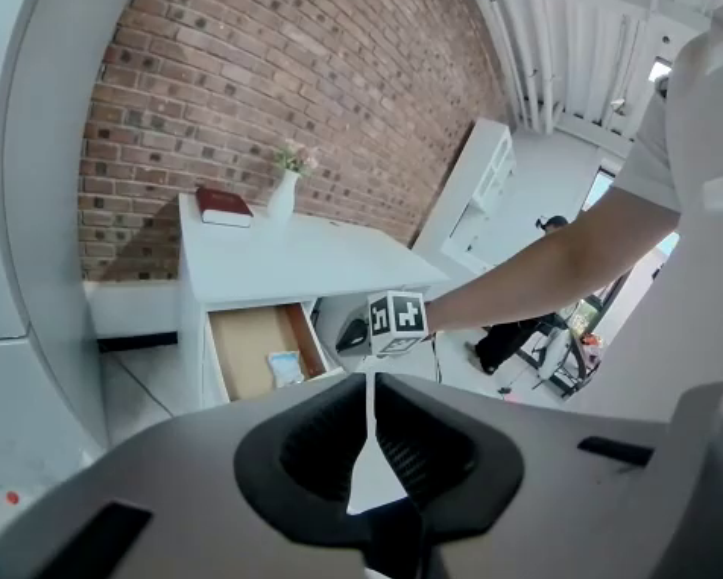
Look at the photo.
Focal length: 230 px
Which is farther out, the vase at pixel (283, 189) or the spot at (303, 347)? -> The vase at pixel (283, 189)
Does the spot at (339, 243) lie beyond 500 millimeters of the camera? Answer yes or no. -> Yes
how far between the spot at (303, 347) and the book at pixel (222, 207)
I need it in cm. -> Approximately 56.5 centimeters
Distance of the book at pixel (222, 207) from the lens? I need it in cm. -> Approximately 70.2 centimeters
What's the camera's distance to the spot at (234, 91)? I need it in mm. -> Approximately 648 millimeters
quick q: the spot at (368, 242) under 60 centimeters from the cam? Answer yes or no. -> No
